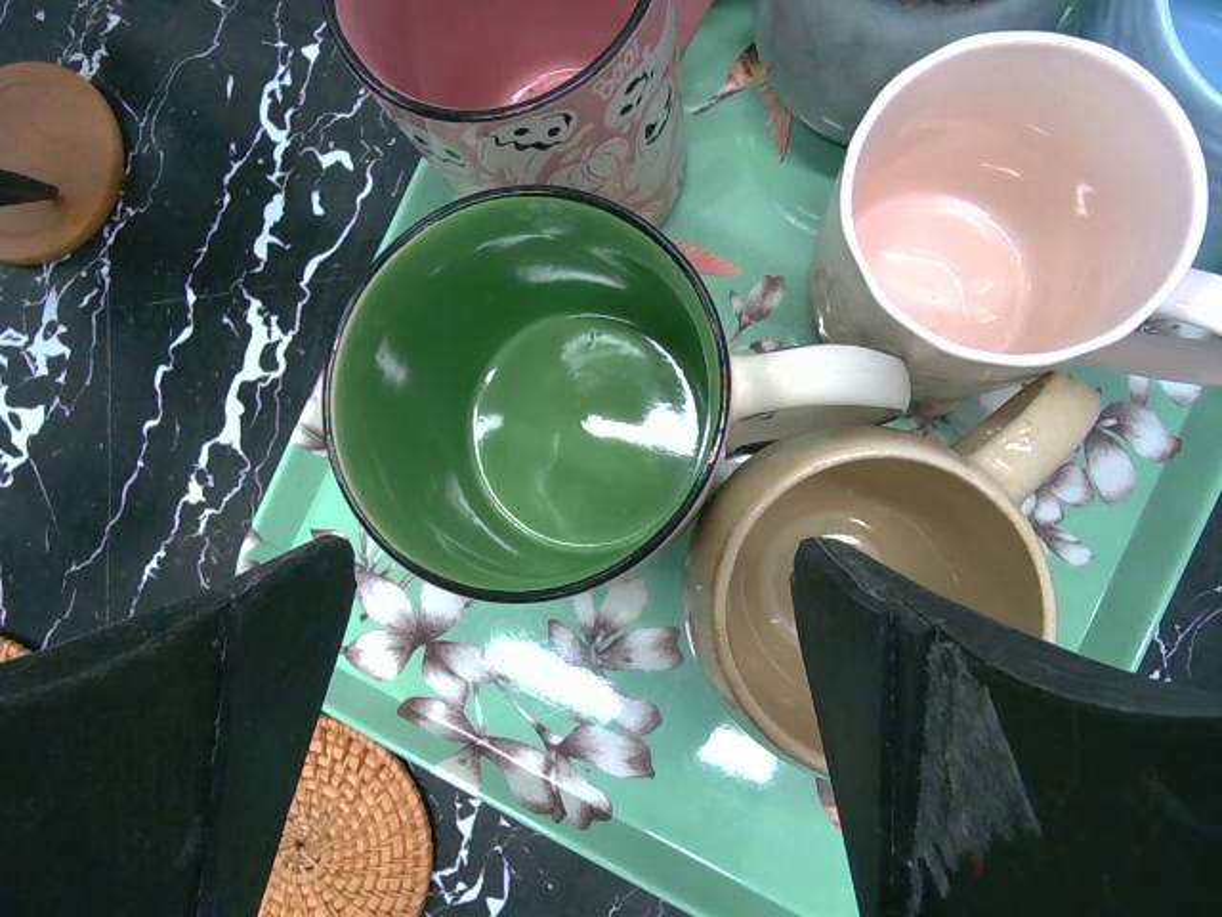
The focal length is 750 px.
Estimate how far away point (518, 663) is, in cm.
28.8
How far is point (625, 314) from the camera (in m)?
0.27
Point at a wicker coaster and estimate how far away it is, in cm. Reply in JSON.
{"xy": [354, 858], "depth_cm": 29.2}
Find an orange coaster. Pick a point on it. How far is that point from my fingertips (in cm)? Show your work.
Where the fingertips would meet: at (571, 550), depth ≈ 14.9 cm
Orange coaster: at (62, 138), depth ≈ 32.6 cm
Ahead = object depth - fingertip depth = 32.6 - 14.9 = 17.7 cm
Right of the fingertips ≈ -23.3 cm
Down from the fingertips ≈ -16.0 cm
Distance = √(ahead² + right² + down²) = √(17.7² + (-23.3)² + (-16.0)²) = 33.3 cm
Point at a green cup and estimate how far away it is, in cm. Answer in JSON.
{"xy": [531, 405], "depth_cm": 27.9}
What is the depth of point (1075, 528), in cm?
26.5
